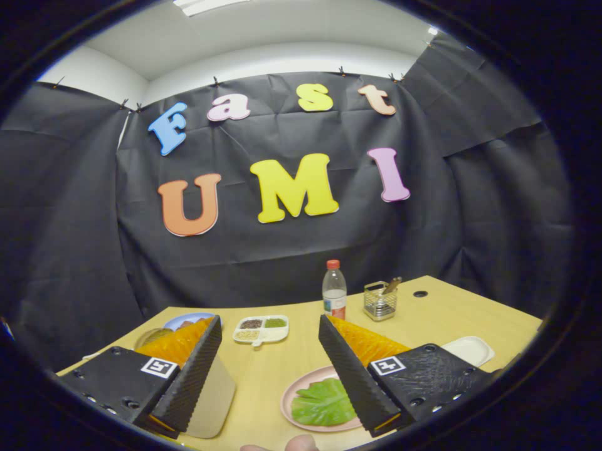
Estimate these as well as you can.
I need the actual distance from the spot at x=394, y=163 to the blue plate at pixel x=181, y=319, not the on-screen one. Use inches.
47.6 inches
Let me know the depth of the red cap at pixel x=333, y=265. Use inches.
19.2 inches
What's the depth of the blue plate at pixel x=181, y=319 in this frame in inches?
21.4 inches
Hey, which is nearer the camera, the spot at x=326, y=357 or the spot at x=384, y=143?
the spot at x=326, y=357
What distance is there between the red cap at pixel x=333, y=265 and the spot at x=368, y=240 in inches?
18.1 inches
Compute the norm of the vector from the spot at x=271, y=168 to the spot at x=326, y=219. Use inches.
13.8 inches
